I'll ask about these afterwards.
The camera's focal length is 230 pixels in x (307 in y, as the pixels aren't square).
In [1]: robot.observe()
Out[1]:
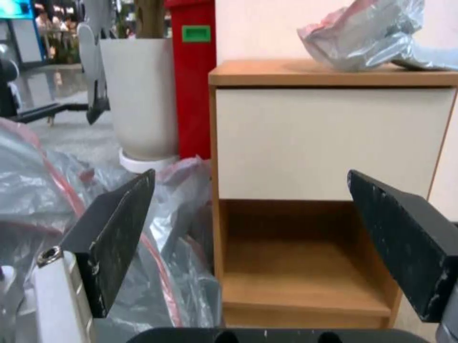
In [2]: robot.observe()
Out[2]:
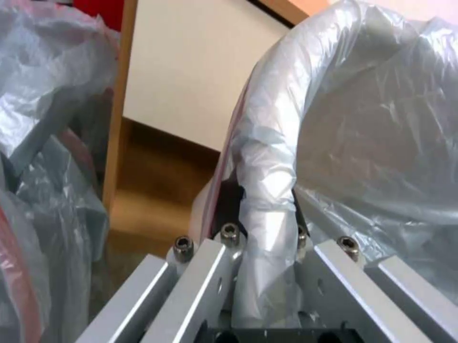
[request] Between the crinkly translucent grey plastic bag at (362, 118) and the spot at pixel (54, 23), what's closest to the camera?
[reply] The crinkly translucent grey plastic bag at (362, 118).
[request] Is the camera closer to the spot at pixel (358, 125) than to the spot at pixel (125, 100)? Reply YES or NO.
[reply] YES.
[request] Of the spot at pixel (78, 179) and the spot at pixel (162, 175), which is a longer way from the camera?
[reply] The spot at pixel (162, 175).
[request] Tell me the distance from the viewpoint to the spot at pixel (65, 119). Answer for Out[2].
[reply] 39 cm.
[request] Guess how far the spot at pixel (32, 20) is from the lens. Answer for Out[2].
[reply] 46 cm.
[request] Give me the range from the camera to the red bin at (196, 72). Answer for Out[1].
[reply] 82 cm.
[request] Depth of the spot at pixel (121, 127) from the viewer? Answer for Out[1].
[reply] 102 cm.
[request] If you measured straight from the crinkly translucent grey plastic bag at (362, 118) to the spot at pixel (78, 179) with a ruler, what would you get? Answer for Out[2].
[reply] 38 cm.
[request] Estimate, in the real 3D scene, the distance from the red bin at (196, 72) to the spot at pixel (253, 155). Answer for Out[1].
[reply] 52 cm.
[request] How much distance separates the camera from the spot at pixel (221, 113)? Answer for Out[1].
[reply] 38 cm.
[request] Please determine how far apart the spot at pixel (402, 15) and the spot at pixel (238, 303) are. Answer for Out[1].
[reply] 50 cm.
